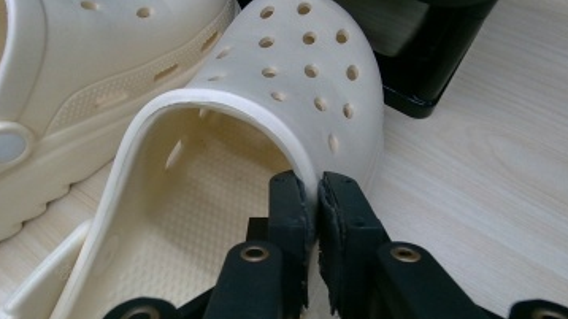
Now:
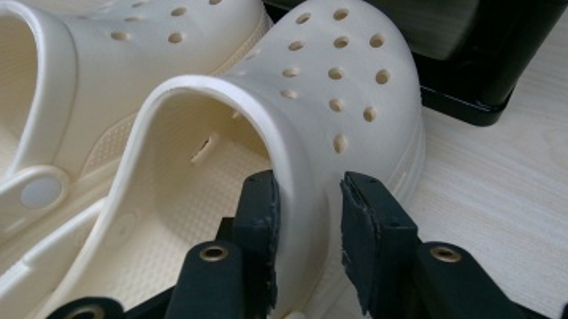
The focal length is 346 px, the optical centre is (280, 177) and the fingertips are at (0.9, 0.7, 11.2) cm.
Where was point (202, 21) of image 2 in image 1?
out of view
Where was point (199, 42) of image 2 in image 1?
[166, 19]
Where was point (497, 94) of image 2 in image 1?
[431, 91]
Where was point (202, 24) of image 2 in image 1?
[170, 2]
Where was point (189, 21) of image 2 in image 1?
out of view
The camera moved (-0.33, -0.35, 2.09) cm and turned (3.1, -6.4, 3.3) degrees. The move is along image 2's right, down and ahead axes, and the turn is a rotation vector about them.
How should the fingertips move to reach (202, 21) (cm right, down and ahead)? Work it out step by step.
In image 1: out of view, so can't triangulate
Depth by eye ≈ 19.0 cm
Right of the camera = (x - centre x) · depth / focal length = (202 - 280) · 19.0 / 346 = -4.3 cm
Down from the camera = (y - centre y) · depth / focal length = (21 - 177) · 19.0 / 346 = -8.6 cm
Offset = (right, down, depth) - fingertips = (-4.3, -8.6, 19.0) - (0.9, 0.7, 11.2) = (-5.2, -9.3, 7.8) cm
Between the fingers? no
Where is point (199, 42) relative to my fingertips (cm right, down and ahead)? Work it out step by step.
In image 1: (166, 19)
Lens distortion: small
Without the rotation = (166, 19) rotated by (-3.1, 6.4, -3.3) degrees = (202, 51)
Parallax in y = 51 - 42 = 9 px, too small to triangulate
Depth by eye ≈ 18.7 cm
Right of the camera = (x - centre x) · depth / focal length = (199 - 280) · 18.7 / 346 = -4.4 cm
Down from the camera = (y - centre y) · depth / focal length = (42 - 177) · 18.7 / 346 = -7.3 cm
Offset = (right, down, depth) - fingertips = (-4.4, -7.3, 18.7) - (0.9, 0.7, 11.2) = (-5.3, -8.0, 7.5) cm
Between the fingers? no
